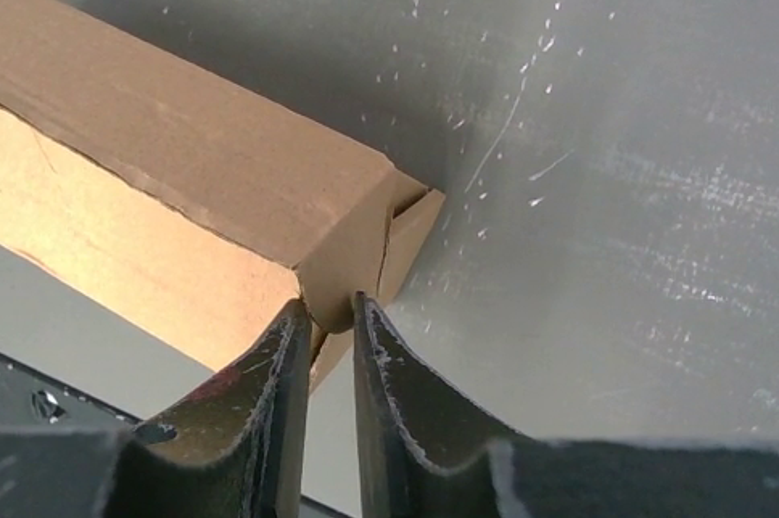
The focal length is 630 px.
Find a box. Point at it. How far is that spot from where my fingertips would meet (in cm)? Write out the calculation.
Where the fingertips would meet: pixel (331, 310), depth ~ 14.9 cm
Box: pixel (166, 190), depth ~ 15.2 cm
Ahead = object depth - fingertip depth = 15.2 - 14.9 = 0.3 cm
Right of the fingertips ~ -4.0 cm
Down from the fingertips ~ -2.8 cm
Distance = sqrt(ahead**2 + right**2 + down**2) = sqrt(0.3**2 + (-4.0)**2 + (-2.8)**2) = 4.9 cm
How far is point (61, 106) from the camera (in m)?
0.165
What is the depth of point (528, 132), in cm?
22.5
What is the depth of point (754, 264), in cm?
20.9
